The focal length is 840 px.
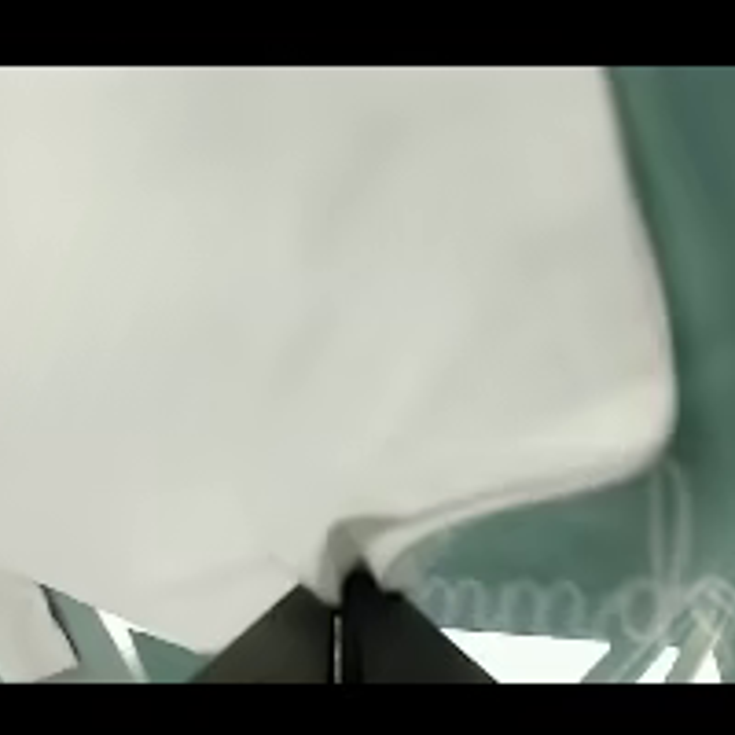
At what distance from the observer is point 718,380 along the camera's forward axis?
0.15 meters

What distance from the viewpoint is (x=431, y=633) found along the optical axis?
0.15 m

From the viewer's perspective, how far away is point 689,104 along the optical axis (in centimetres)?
13.1

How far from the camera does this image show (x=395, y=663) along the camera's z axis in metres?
0.14

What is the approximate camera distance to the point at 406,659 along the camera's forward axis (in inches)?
5.41

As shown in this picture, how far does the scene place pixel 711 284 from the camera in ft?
0.46

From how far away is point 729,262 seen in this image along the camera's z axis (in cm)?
13.7
